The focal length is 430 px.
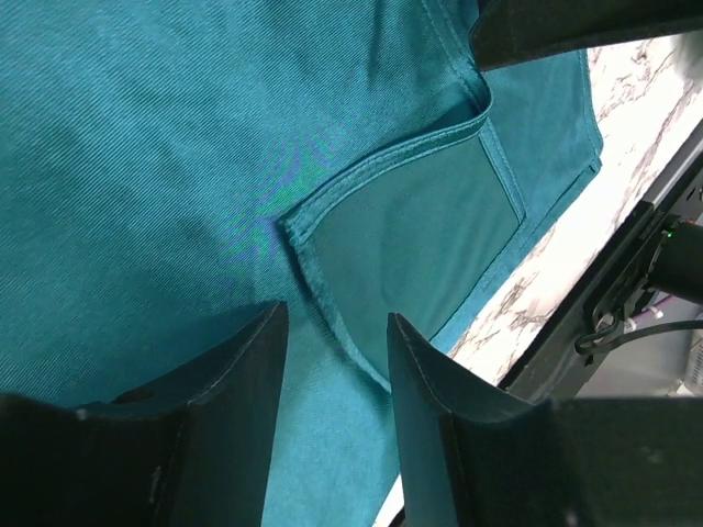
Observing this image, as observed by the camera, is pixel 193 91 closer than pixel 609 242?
Yes

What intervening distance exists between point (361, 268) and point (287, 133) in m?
0.06

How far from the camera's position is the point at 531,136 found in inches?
8.16

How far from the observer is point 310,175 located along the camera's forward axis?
0.463 feet

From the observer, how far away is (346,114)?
141 mm

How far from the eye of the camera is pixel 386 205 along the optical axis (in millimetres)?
166

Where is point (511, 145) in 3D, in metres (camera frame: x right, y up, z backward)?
(0.073, 0.058, -0.200)

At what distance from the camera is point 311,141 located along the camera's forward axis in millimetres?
137

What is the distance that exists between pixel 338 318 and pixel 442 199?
6.8 cm

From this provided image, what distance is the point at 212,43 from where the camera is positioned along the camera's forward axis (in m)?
0.11

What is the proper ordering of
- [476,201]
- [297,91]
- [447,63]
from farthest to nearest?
[476,201], [447,63], [297,91]

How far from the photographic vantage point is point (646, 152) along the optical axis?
30.5 cm

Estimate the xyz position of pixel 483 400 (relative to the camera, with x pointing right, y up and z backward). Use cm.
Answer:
(2.2, -2.3, -7.4)

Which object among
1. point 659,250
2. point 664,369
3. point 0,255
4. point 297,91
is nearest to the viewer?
point 0,255

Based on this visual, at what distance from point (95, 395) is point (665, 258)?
0.41m

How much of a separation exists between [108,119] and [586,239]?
0.966 ft

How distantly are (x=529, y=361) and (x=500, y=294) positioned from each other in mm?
96

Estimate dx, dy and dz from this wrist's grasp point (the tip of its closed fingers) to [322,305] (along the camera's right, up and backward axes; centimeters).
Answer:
(-0.6, 0.5, -1.4)

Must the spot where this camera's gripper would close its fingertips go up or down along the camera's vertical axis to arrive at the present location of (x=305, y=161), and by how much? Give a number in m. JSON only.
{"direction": "up", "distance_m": 0.053}

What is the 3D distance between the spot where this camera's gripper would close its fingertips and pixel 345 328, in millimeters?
27

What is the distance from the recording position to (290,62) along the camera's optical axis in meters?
0.12

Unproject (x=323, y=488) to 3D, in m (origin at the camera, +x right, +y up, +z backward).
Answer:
(-0.014, -0.102, -0.199)

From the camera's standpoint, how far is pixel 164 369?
0.440 ft

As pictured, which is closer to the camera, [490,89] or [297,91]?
[297,91]

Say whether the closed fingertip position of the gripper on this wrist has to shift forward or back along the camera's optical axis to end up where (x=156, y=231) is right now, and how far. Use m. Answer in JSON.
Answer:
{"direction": "back", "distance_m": 0.031}

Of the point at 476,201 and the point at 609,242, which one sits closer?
the point at 476,201

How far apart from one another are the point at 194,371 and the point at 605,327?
368 millimetres
